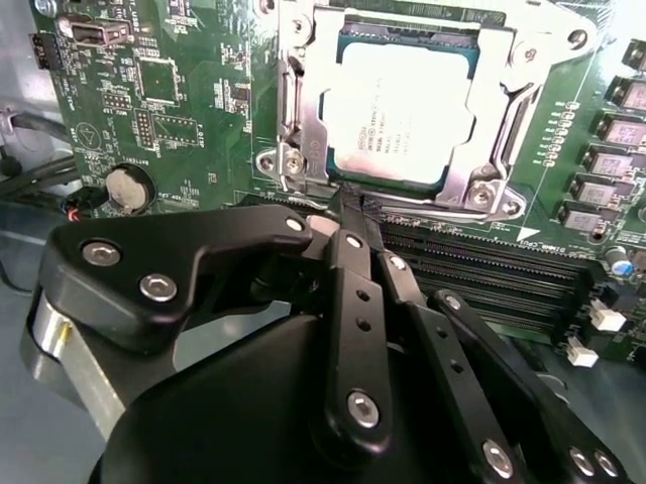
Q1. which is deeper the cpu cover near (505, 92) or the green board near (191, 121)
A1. The green board

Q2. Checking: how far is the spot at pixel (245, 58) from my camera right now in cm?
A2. 14.0 centimeters

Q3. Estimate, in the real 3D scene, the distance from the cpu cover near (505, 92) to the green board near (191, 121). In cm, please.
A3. 11.5 centimeters

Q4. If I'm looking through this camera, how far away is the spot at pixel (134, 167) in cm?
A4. 17.7 centimeters

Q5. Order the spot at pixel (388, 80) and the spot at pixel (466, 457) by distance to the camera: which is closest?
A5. The spot at pixel (466, 457)

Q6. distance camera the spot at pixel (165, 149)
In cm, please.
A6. 17.0 centimeters

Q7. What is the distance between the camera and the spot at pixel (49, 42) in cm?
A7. 15.3 centimeters

